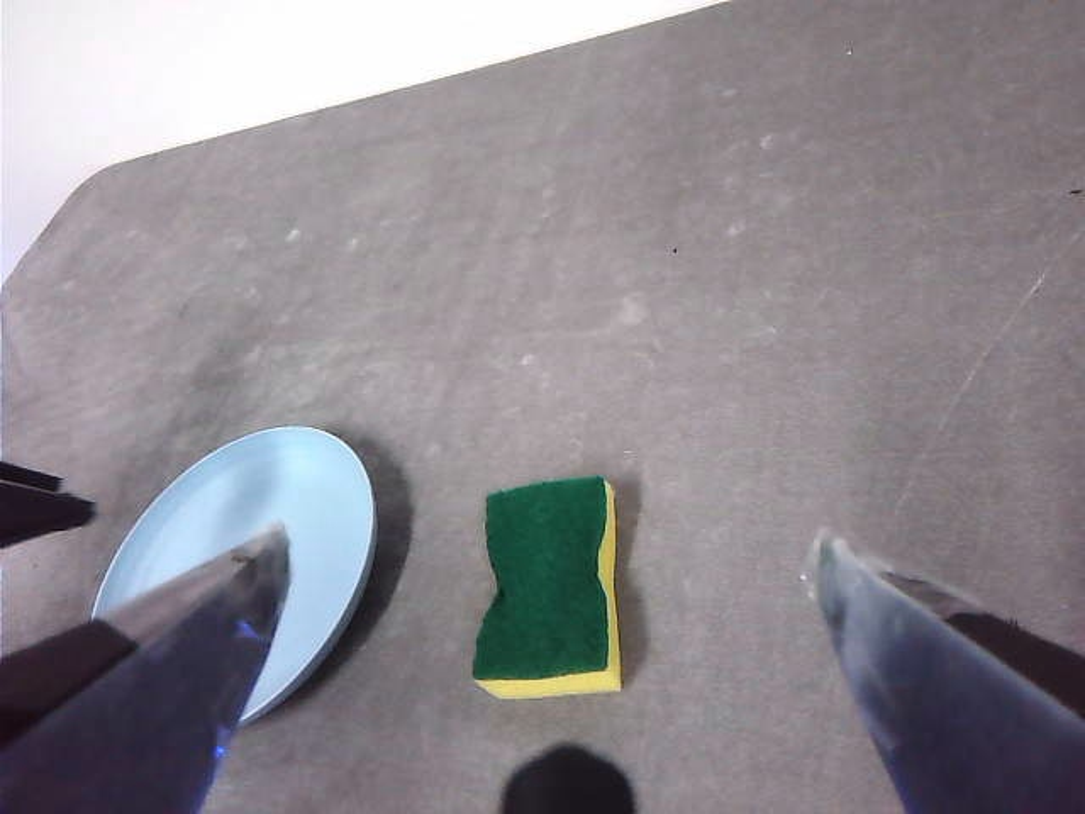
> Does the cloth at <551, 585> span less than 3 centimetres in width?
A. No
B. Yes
A. No
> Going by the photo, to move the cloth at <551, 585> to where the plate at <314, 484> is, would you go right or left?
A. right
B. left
B. left
